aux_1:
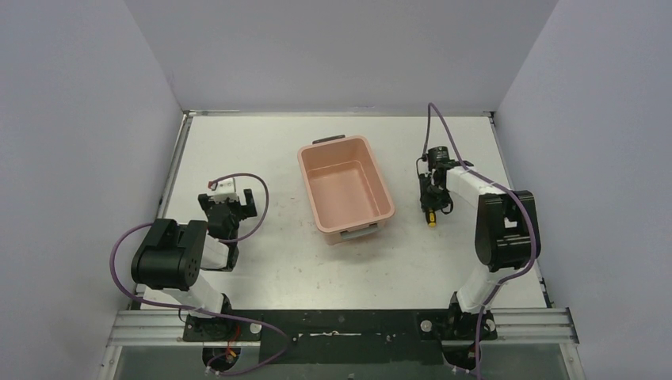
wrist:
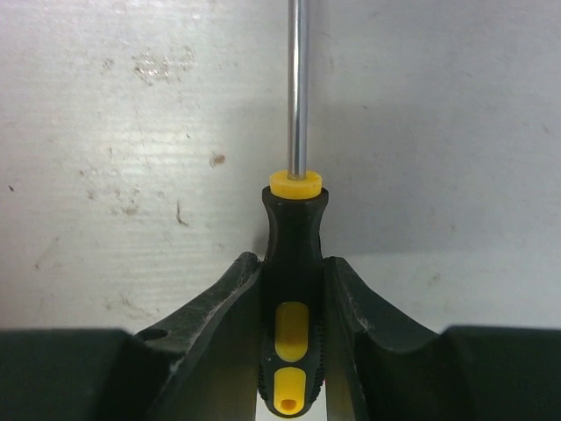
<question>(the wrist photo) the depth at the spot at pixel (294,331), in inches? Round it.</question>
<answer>about 5 inches</answer>
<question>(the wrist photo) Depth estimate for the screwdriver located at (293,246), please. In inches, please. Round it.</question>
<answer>about 5 inches</answer>
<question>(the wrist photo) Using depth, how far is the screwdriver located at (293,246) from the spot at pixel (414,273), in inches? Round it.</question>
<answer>about 3 inches</answer>
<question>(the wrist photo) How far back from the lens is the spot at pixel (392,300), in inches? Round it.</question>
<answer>about 7 inches</answer>
